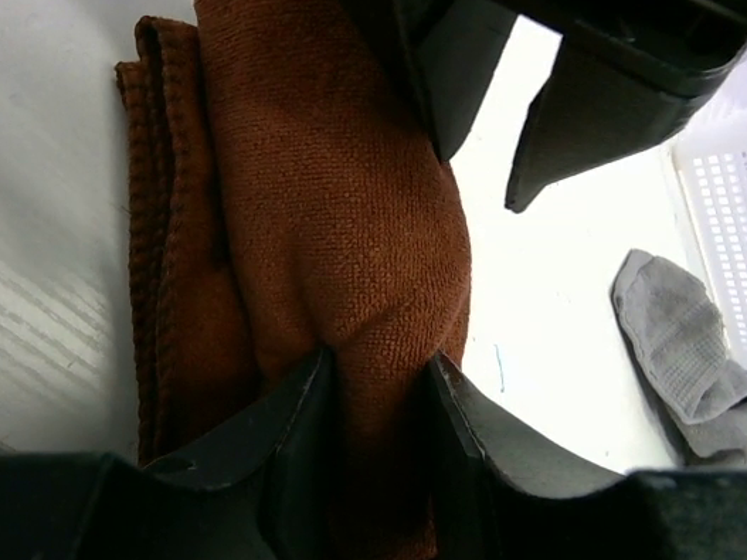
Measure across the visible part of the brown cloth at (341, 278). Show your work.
Physical size ≈ 8.9 cm
Edges: (131, 290), (469, 271)
Size in the image = √((469 - 131)² + (290 - 271)²) = 339 px
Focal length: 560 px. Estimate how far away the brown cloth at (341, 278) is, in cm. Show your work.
Distance = focal length · physical size / size in the image = 560 · 8.9 / 339 = 14.7 cm
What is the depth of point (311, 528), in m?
0.108
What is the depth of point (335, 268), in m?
0.134
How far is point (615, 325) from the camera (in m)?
0.387
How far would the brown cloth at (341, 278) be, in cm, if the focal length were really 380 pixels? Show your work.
Distance = focal length · physical size / size in the image = 380 · 8.9 / 339 = 10.0 cm
